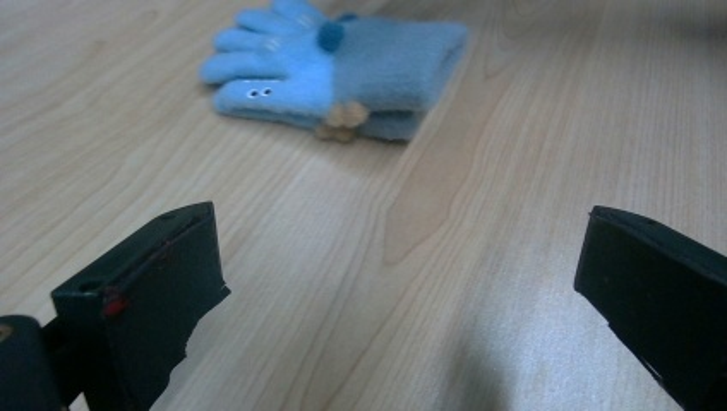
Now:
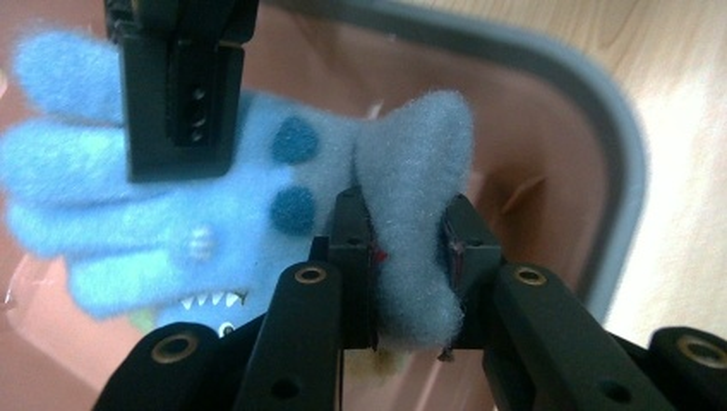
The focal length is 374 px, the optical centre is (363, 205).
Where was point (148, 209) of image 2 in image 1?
moved
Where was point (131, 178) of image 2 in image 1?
moved
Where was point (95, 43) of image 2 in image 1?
moved
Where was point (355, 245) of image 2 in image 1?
moved
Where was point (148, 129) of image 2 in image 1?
moved
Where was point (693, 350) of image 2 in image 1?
on the gripper
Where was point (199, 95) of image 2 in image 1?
moved
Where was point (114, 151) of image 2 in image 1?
moved
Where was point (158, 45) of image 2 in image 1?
moved
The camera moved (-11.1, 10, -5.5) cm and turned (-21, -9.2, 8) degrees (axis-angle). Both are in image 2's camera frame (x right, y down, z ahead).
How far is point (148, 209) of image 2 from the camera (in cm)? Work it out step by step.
Same point in image 1: it moved, so can't triangulate
Estimated depth ≈ 10.2 cm
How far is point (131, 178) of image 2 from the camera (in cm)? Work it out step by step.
Same point in image 1: it moved, so can't triangulate
Estimated depth ≈ 9.1 cm
